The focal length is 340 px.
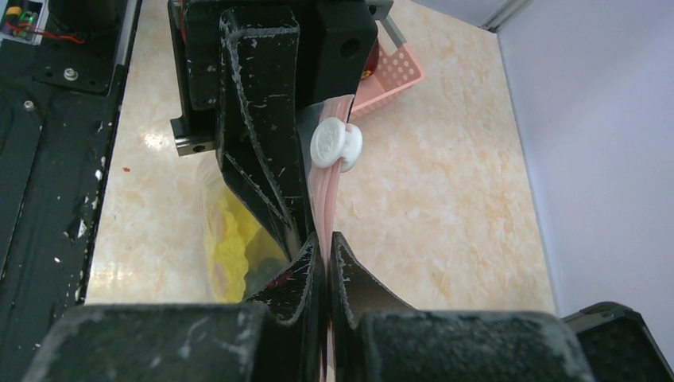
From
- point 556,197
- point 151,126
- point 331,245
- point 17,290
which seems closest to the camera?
point 331,245

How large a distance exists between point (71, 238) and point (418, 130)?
1.666 feet

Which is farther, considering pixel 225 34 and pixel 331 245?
pixel 331 245

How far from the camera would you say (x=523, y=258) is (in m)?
0.61

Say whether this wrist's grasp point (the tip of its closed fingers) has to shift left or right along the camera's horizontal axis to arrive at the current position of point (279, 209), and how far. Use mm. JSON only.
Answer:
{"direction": "left", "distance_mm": 22}

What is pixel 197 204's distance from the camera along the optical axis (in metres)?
0.41

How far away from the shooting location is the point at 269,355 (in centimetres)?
4.1

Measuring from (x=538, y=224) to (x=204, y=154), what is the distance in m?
0.61

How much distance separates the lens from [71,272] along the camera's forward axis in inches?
13.43

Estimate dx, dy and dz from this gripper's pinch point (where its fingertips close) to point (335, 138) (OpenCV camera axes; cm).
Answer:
(0.3, -4.1, -1.7)

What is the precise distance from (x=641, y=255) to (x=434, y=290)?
33.2cm

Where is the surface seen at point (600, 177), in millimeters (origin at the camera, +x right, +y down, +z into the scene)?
(459, -27, 592)

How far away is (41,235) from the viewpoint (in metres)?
0.34

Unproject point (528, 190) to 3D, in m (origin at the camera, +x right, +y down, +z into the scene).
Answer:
(0.377, -0.006, 0.674)

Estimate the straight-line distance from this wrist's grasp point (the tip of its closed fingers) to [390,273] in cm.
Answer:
36.4

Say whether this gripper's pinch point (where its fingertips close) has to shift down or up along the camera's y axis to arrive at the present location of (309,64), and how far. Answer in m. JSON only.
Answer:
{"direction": "up", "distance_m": 0.065}

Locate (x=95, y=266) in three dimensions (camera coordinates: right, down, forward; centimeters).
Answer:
(-25.0, 7.5, 35.2)

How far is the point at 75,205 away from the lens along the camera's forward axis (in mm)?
359

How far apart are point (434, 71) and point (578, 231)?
1.300 feet

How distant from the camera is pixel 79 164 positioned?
0.37m

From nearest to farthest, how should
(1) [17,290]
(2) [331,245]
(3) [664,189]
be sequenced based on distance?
1. (2) [331,245]
2. (1) [17,290]
3. (3) [664,189]

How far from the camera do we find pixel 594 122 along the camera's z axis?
0.61 meters

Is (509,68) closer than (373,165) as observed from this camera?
No

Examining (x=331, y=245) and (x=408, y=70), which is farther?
(x=408, y=70)

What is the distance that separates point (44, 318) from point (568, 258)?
766 millimetres

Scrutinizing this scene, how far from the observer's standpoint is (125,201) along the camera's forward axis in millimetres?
382

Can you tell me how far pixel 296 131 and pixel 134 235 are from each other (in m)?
0.33
